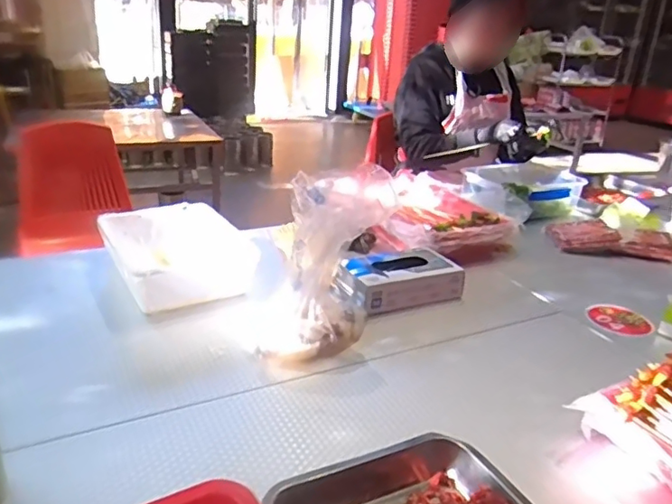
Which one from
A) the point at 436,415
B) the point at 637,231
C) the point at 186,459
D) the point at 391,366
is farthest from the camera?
the point at 637,231

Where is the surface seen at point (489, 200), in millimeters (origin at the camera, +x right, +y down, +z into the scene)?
(360, -121, 1348)

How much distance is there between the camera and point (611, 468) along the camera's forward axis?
2.367 ft

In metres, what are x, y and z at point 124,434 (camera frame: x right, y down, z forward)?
(-0.265, 0.229, 0.700)

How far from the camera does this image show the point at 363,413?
78.2 cm

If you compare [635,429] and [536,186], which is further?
[536,186]

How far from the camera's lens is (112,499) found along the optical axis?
632 mm

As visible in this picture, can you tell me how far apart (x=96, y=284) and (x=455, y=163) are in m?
1.154

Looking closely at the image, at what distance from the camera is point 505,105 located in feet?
5.594

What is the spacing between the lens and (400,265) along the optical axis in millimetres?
1100

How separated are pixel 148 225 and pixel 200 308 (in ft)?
0.880

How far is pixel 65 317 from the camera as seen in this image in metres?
0.943

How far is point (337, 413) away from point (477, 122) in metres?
1.204

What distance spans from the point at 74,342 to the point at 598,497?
75.5 centimetres

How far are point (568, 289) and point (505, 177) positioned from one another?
1.632ft

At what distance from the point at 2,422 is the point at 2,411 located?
2.6cm

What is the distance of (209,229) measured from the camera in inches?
45.22

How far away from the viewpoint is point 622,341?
1.024 meters

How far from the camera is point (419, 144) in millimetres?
1727

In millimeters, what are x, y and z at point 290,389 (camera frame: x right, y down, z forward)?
(-67, 200, 824)

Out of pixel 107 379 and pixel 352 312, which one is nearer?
pixel 107 379

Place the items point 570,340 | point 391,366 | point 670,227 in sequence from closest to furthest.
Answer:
point 391,366 → point 570,340 → point 670,227
